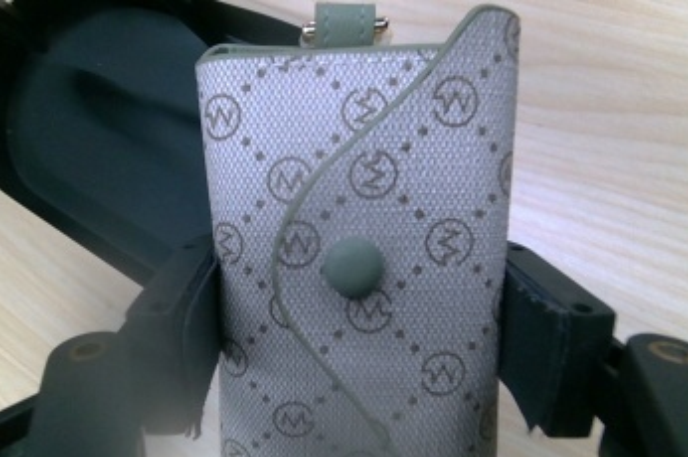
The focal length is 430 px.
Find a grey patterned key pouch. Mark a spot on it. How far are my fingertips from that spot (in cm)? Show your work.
Where the fingertips would meet: pixel (343, 271), depth ≈ 11.2 cm
Grey patterned key pouch: pixel (358, 134), depth ≈ 7.4 cm
Forward = object depth − fingertip depth = 7.4 − 11.2 = -3.8 cm
Right of the fingertips ≈ 0.0 cm
Down from the fingertips ≈ -2.6 cm
Total distance = √(forward² + right² + down²) = √((-3.8)² + 0.0² + (-2.6)²) = 4.6 cm
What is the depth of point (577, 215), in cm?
18.9
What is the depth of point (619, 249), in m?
0.182
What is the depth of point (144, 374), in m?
0.070
